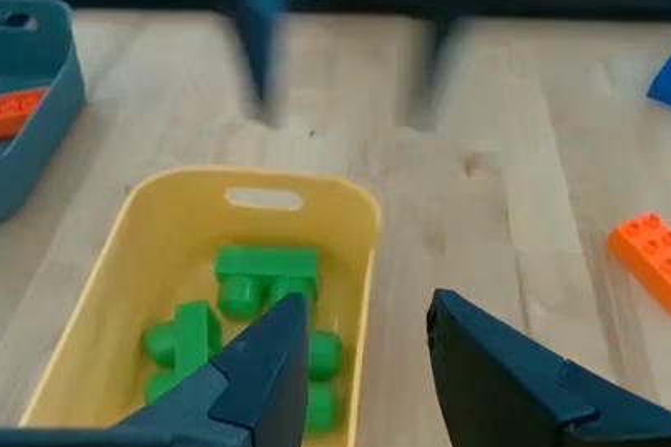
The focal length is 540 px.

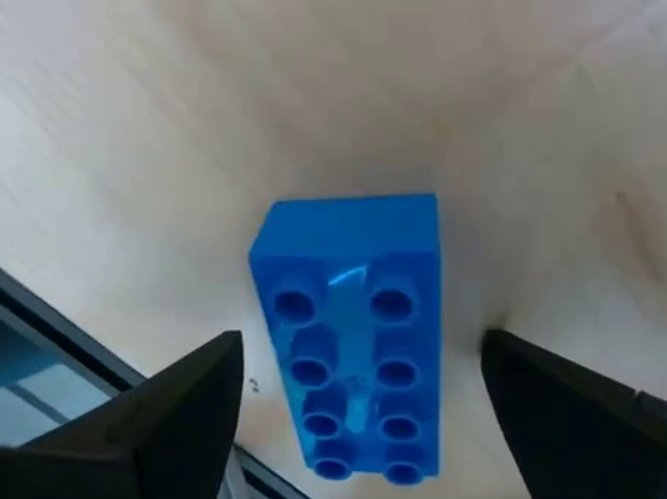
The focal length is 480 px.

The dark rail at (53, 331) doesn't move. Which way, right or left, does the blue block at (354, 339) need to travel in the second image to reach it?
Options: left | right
left

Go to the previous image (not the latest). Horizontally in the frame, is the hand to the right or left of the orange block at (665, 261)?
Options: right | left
left

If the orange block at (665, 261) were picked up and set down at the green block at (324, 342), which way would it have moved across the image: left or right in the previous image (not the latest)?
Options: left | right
left

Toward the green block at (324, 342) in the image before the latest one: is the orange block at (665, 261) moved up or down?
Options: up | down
down

